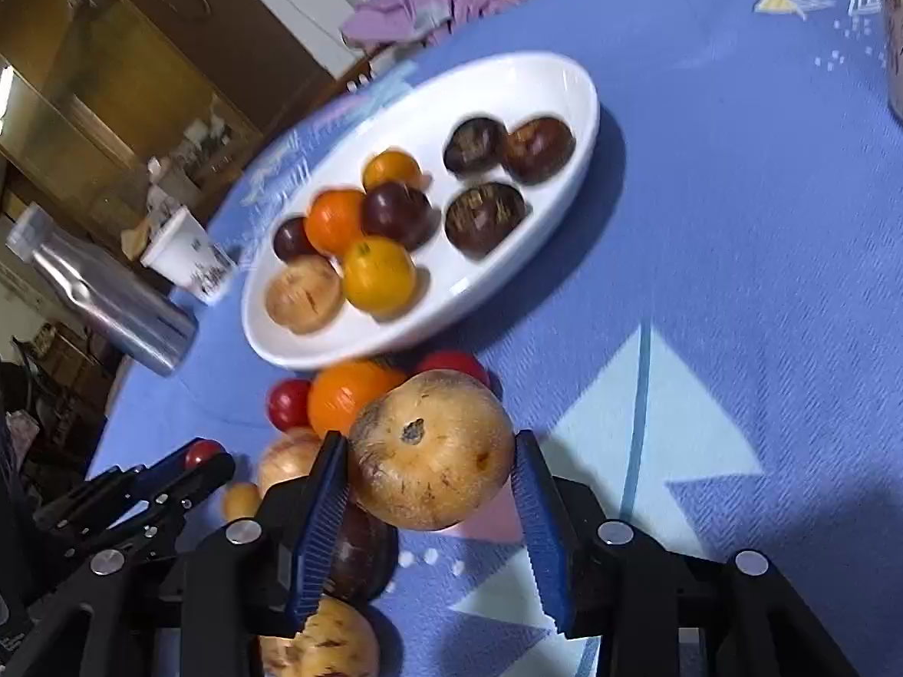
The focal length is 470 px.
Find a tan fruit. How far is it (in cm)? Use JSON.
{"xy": [432, 449], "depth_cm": 10.9}
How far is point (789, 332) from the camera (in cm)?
12.8
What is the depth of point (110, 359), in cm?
187.3
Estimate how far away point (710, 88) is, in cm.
21.0
